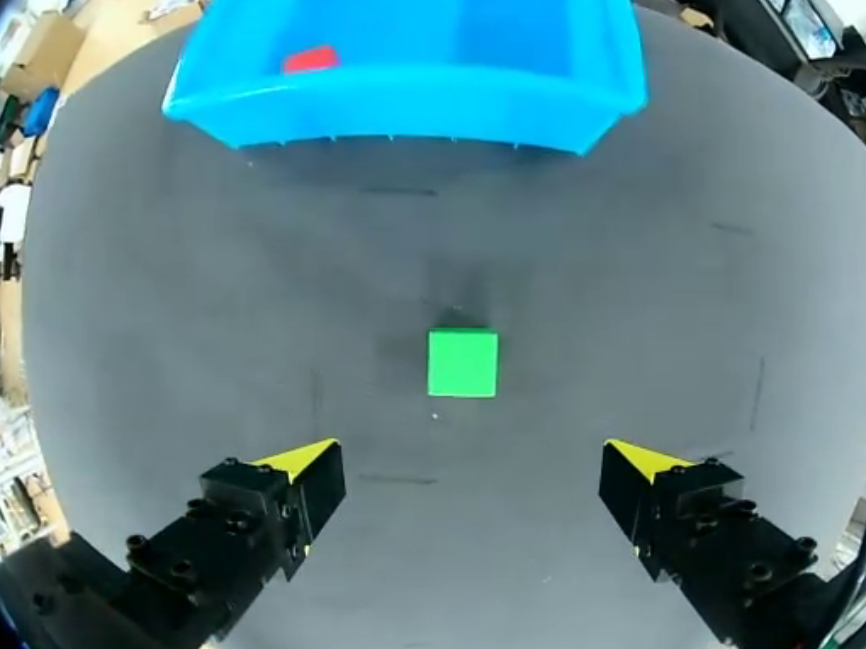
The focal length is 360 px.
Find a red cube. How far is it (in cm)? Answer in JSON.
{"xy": [308, 60], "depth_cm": 13.7}
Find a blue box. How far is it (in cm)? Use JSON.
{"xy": [410, 101], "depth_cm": 13.1}
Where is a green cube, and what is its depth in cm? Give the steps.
Position in the image: (464, 362)
Opposite edges: (427, 363), (498, 363)
Size in pixels = 498 - 427 = 71 px
Real size ≈ 3.1 cm
Depth = focal length * real size / size in pixels = 360 * 3.1 / 71 = 15.7 cm
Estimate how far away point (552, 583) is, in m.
0.199
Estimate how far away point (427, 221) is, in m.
0.178
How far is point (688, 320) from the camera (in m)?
0.193
